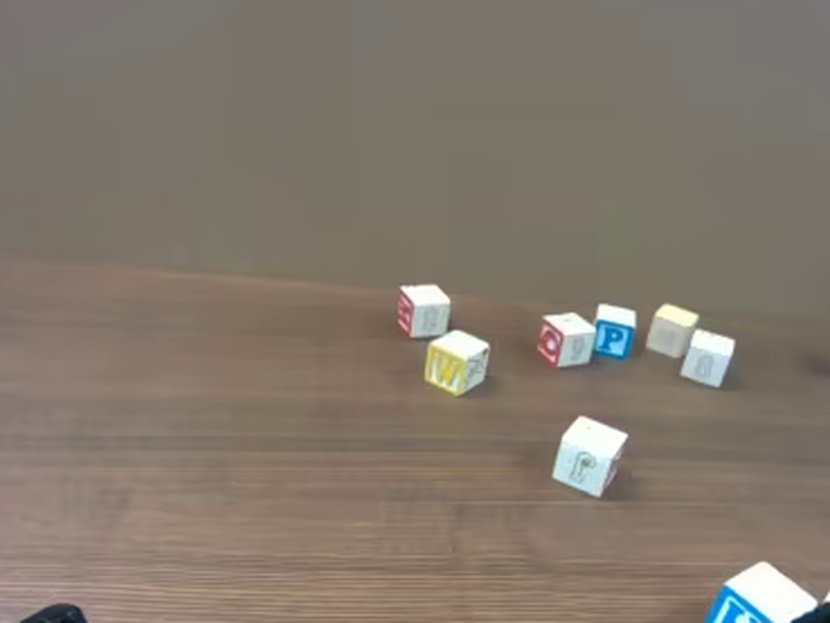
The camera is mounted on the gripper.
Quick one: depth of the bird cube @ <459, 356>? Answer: I'd estimate 47.3 centimeters.
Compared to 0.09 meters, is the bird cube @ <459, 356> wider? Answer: No.
